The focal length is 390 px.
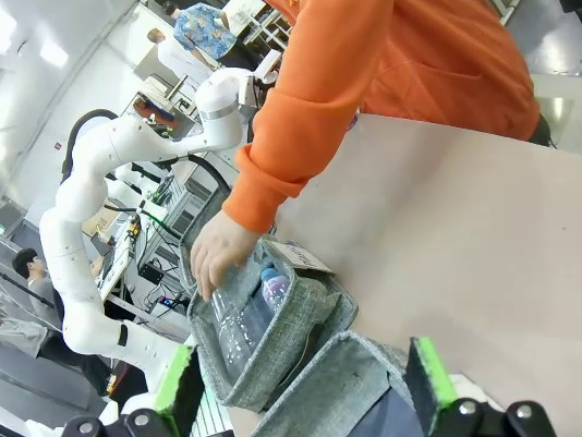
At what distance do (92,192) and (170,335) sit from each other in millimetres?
1857

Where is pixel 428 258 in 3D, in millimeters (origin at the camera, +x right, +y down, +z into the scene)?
(173, 50, 472)

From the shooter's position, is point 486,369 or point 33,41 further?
point 33,41

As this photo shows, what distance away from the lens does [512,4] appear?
194.9 cm

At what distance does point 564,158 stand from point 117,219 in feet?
11.244

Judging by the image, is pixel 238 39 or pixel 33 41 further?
pixel 238 39

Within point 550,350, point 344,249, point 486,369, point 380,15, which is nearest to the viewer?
point 550,350

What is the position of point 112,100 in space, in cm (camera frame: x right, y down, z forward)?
(-256.5, -171.8, 511.2)

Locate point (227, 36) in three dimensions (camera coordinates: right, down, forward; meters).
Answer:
(-0.743, -2.122, 4.208)

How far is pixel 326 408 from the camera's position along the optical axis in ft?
1.392

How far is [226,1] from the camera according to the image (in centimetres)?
506.3

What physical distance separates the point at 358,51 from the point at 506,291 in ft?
1.111

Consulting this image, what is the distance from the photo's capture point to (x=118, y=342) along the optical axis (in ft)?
3.004

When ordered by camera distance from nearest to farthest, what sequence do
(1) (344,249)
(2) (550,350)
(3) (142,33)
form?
(2) (550,350), (1) (344,249), (3) (142,33)

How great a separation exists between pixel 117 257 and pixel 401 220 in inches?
102.96

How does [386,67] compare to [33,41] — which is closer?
[386,67]

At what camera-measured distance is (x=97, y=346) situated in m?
0.869

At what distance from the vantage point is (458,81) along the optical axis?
0.635 metres

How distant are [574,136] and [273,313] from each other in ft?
4.666

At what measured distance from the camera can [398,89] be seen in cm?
71.1

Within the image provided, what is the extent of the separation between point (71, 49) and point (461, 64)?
5.043 meters

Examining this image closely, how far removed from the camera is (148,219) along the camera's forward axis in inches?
96.95

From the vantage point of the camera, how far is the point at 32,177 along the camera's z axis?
15.967 feet
